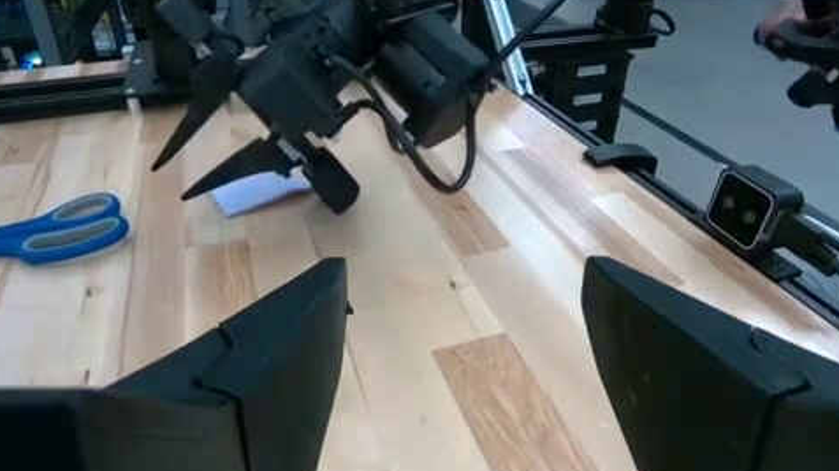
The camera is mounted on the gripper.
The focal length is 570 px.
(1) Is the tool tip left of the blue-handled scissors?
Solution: no
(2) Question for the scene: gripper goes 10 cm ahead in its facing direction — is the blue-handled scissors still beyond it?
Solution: yes
